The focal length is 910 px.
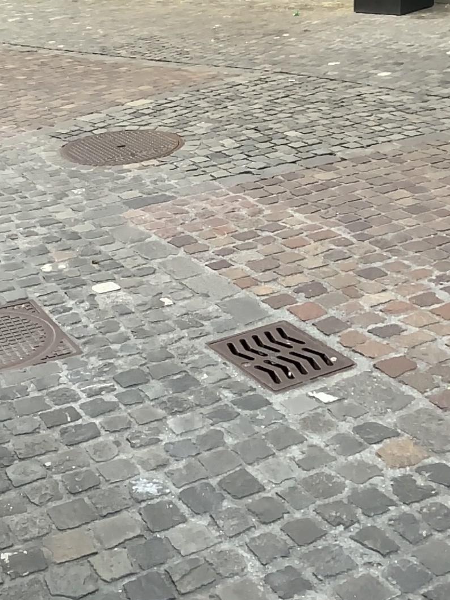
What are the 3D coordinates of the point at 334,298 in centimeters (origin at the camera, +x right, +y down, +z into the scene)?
(39, -1, 322)

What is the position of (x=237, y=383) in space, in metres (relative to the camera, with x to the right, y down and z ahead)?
(0.03, 0.25, 2.69)

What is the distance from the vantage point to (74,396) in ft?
8.63

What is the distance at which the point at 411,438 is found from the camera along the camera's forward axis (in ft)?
7.78

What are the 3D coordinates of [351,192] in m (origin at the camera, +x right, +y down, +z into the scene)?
(0.59, -0.51, 4.26)

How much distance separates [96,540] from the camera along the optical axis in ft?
6.64

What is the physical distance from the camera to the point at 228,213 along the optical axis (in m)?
4.09

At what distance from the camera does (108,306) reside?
10.5 ft

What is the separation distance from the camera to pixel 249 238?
3.80 metres

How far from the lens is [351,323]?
3031 millimetres

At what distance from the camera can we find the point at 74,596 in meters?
1.86

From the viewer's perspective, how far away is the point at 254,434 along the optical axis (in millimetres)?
2423
